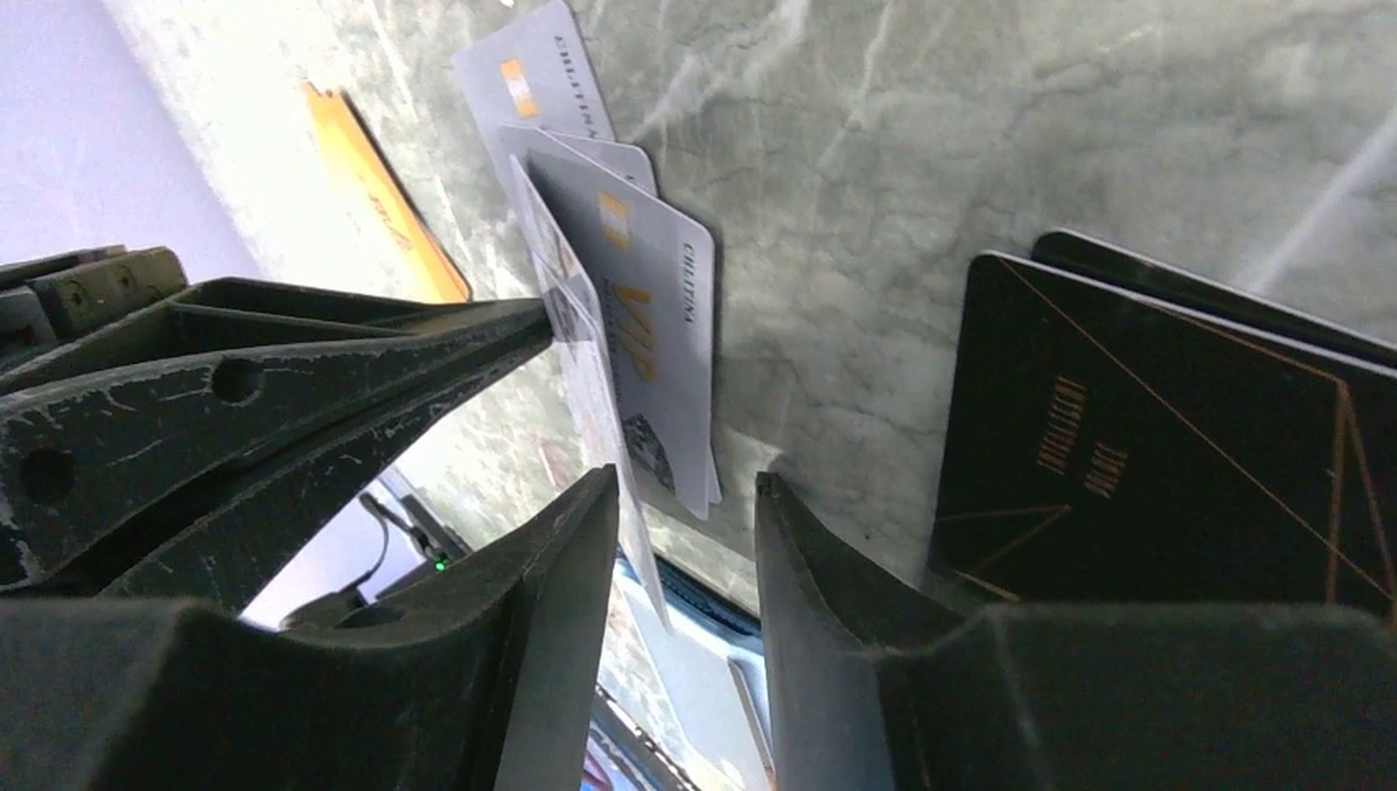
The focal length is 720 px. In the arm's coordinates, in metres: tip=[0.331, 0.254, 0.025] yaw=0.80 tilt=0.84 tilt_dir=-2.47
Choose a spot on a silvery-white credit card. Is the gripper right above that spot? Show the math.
Silvery-white credit card: pixel (643, 246)
Where the gripper would land: (731, 448)
Error right in the image: about -0.021 m
Error up in the image: about 0.043 m
Image right, in the arm's axes = (cos(yaw), sin(yaw)) = (cos(0.80), sin(0.80)) = (0.697, 0.717)
Image up, in the arm's axes = (-sin(yaw), cos(yaw)) = (-0.717, 0.697)
Move = error right * image right + error up * image up = -0.021 * (0.697, 0.717) + 0.043 * (-0.717, 0.697) = (-0.045, 0.015) m
Target = tip + move = (0.331, 0.254) + (-0.045, 0.015) = (0.286, 0.269) m
Distance to move = sqrt((-0.045)^2 + 0.015^2) = 0.047 m
Lined up (within 0.02 m)? 0.047 >= 0.02, so no
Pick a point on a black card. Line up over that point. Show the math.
Black card: pixel (1172, 462)
Where the gripper would land: (731, 448)
Error right in the image: about 0.069 m
Error up in the image: about 0.058 m
Image right, in the arm's axes = (cos(yaw), sin(yaw)) = (cos(0.80), sin(0.80)) = (0.697, 0.717)
Image up, in the arm's axes = (-sin(yaw), cos(yaw)) = (-0.717, 0.697)
Move = error right * image right + error up * image up = 0.069 * (0.697, 0.717) + 0.058 * (-0.717, 0.697) = (0.007, 0.090) m
Target = tip + move = (0.331, 0.254) + (0.007, 0.090) = (0.338, 0.344) m
Distance to move = sqrt(0.007^2 + 0.090^2) = 0.090 m
Lined up to begin with (within 0.02 m)? 0.090 >= 0.02, so no
